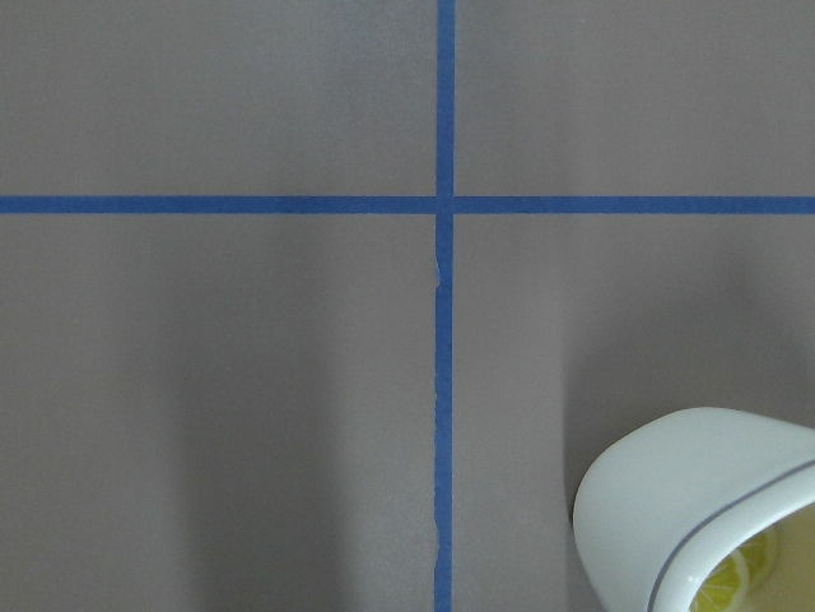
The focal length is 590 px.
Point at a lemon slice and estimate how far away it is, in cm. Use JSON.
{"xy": [759, 551], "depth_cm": 33.0}
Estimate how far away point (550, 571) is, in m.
0.339
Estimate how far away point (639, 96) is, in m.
0.333
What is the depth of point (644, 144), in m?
0.334
